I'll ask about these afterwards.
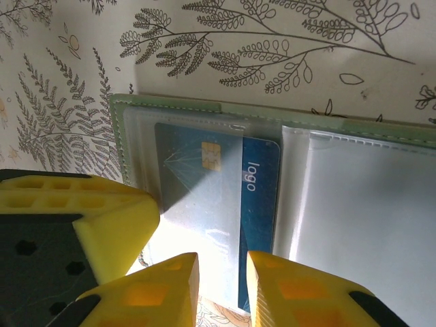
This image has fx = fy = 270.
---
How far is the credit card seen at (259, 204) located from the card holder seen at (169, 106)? 6 centimetres
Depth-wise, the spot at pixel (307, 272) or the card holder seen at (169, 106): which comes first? The spot at pixel (307, 272)
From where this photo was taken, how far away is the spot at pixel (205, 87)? 10 centimetres
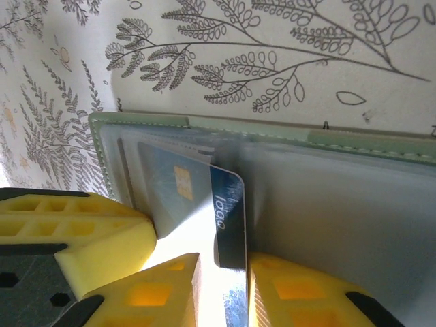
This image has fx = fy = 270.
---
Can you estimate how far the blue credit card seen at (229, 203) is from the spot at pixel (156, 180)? 4 centimetres
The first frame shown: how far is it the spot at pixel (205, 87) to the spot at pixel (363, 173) 6 centimetres
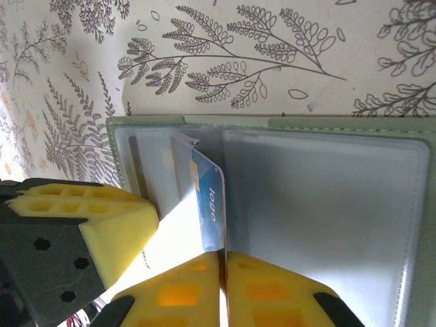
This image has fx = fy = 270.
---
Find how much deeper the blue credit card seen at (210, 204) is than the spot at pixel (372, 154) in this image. 3 centimetres
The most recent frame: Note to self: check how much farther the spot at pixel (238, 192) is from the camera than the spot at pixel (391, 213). 4 centimetres
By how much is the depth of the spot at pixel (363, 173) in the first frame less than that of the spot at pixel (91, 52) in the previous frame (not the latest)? 4 centimetres
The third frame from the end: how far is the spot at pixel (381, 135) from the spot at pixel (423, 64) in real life 2 centimetres
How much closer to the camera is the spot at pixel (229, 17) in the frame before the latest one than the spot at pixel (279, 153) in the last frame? 2 centimetres
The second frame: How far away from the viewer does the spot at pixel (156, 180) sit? 11 centimetres
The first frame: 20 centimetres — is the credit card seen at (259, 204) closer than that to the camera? Yes
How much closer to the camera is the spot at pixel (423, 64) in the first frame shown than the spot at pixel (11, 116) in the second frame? 14 centimetres
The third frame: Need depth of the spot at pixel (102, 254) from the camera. 12 centimetres
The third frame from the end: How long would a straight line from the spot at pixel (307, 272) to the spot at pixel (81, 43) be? 14 centimetres
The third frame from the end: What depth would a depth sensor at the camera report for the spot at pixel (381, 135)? 8 centimetres
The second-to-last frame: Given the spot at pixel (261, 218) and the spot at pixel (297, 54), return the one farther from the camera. The spot at pixel (261, 218)
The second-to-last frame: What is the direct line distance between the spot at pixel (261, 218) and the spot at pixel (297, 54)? 5 centimetres
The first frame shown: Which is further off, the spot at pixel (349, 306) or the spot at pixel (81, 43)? The spot at pixel (81, 43)
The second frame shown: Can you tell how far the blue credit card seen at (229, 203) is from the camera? 8 centimetres
